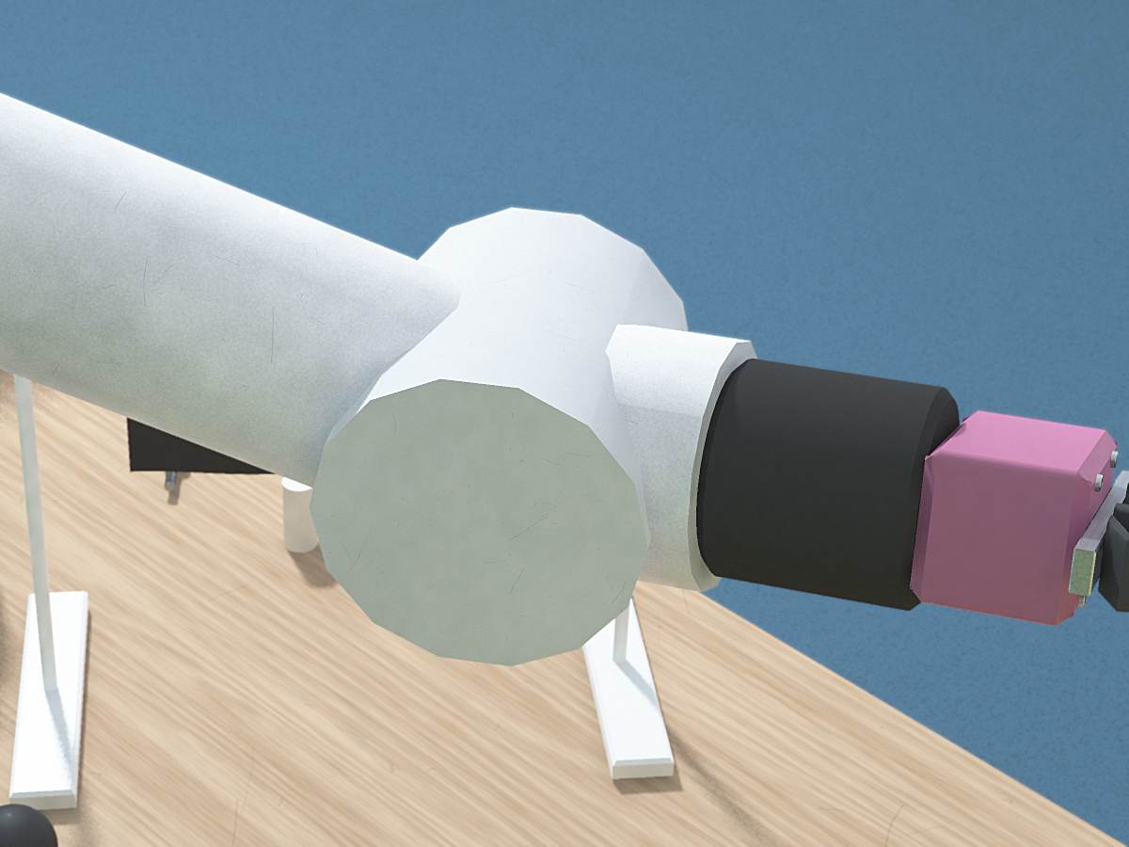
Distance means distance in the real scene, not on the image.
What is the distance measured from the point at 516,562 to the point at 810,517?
0.09 meters

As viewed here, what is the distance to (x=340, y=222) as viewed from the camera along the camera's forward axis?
9.753 feet

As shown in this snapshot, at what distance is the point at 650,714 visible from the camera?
118.4 cm

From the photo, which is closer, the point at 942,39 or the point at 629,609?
the point at 629,609

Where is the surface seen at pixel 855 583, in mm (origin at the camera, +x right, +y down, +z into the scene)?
(84, 46, 693)

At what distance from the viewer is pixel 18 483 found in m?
1.35

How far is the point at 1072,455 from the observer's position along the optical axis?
677 millimetres

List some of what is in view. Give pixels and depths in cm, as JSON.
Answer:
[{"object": "cylinder", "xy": [297, 517], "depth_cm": 129.6}]

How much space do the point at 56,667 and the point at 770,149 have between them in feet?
7.00

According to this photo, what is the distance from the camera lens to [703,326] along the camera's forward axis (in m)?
2.79

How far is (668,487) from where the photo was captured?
0.69 metres

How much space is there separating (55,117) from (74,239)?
4.8cm

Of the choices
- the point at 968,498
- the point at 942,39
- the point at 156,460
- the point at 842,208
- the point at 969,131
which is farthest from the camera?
the point at 942,39

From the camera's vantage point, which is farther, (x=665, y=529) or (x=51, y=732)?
(x=51, y=732)

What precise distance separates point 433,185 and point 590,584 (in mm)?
2396

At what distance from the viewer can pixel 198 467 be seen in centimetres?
111.6

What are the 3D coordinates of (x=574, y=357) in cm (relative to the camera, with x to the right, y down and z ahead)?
(0.3, -1.9, 70.0)

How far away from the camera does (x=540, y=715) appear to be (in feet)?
3.93
